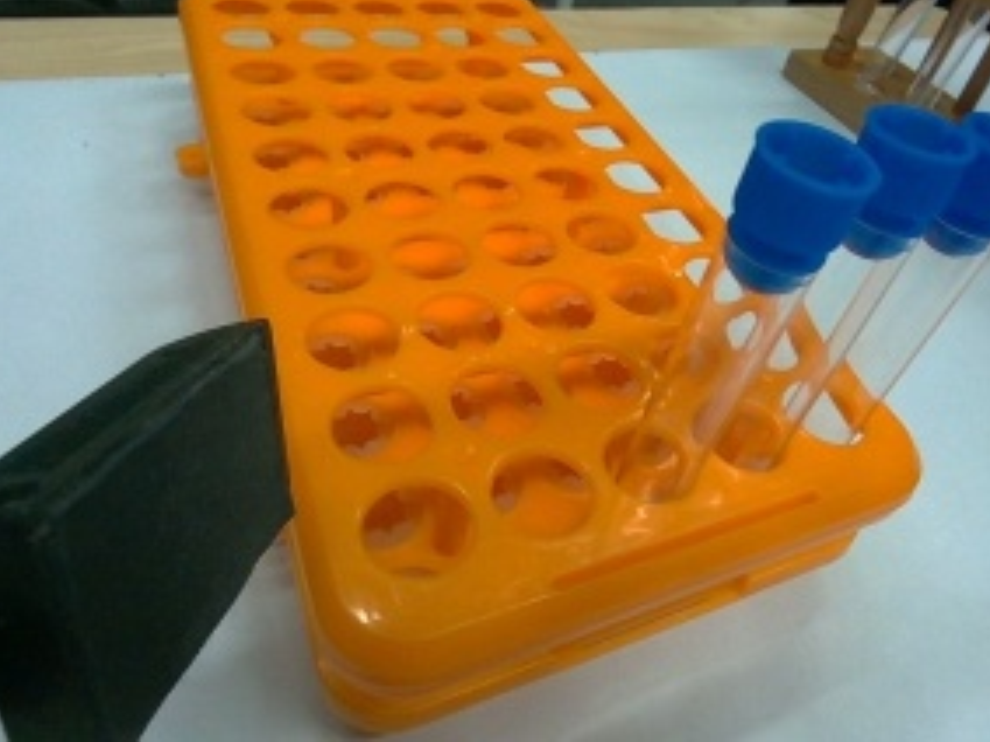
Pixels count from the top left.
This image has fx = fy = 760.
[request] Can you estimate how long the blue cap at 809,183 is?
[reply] 2.2cm
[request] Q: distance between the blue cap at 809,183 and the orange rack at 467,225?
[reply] 11.0cm
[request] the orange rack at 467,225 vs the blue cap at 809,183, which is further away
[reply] The orange rack
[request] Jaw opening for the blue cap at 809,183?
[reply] 1.5cm
